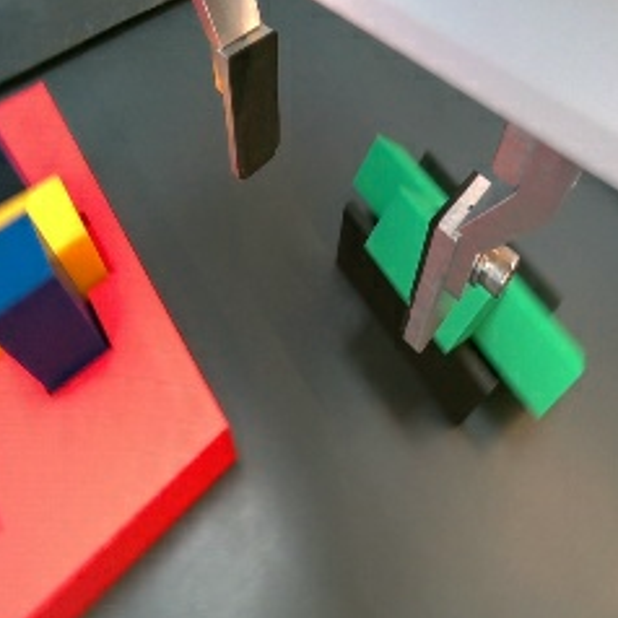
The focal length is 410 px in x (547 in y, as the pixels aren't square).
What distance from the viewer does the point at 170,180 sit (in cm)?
32.1

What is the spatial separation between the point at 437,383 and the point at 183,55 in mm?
315

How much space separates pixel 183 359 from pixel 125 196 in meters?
0.155

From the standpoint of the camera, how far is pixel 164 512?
208 millimetres

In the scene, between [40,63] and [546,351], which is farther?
[40,63]

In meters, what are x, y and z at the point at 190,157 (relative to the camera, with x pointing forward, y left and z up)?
(0.332, 0.097, 0.094)

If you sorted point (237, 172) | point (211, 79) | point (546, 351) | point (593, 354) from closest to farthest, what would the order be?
point (237, 172)
point (546, 351)
point (593, 354)
point (211, 79)

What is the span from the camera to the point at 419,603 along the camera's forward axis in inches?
8.80

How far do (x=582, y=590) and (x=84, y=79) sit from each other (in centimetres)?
46.8

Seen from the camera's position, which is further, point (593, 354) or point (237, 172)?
point (593, 354)

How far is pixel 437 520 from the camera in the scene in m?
0.240

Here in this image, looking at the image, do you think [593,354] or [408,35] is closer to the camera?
[408,35]

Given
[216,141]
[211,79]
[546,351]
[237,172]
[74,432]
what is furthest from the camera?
[211,79]

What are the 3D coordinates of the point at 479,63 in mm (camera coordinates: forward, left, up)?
(64, -27, 29)

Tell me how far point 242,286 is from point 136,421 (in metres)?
0.114

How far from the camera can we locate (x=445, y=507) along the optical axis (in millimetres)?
244

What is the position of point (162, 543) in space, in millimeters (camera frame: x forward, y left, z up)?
(226, 83, -99)

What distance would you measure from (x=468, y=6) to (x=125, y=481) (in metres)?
0.190

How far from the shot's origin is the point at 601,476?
256mm

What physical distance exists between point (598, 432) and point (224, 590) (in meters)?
0.248

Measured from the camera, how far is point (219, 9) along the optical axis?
5.25 inches

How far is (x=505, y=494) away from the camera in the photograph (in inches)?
9.77

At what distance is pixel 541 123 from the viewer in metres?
0.062
